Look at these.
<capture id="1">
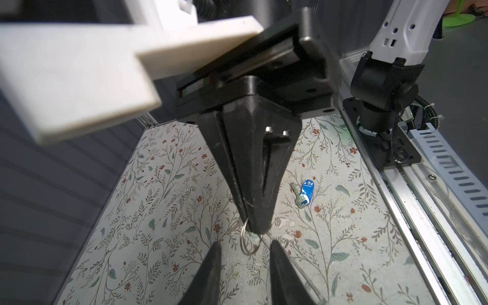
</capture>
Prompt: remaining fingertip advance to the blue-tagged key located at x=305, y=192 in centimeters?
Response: 20.4 centimetres

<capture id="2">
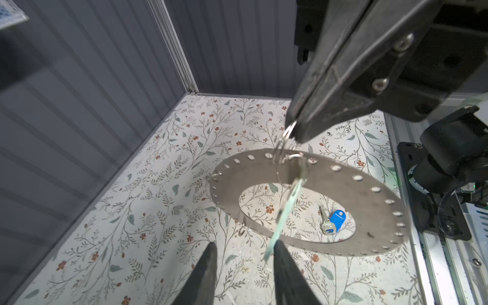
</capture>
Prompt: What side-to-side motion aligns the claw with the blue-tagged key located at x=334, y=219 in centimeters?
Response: right 17.7 centimetres

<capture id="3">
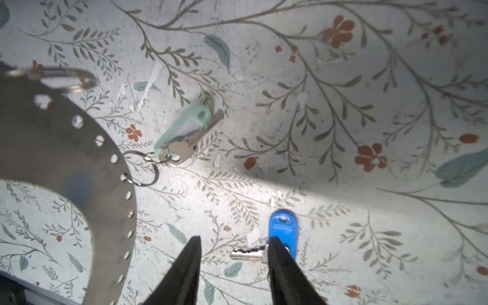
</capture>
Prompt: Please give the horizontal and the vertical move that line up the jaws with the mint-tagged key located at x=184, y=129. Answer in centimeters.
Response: left 3.8 centimetres, then up 4.0 centimetres

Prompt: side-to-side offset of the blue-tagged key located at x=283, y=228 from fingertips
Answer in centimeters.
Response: right 3.9 centimetres

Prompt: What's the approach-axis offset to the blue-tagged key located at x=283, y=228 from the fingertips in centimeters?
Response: 3.1 centimetres

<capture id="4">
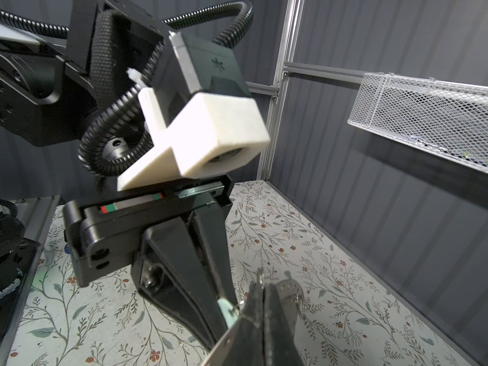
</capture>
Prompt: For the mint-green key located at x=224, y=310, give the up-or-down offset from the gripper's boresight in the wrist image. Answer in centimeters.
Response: down 2.5 centimetres

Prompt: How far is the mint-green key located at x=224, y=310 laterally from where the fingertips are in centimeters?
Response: left 2.0 centimetres

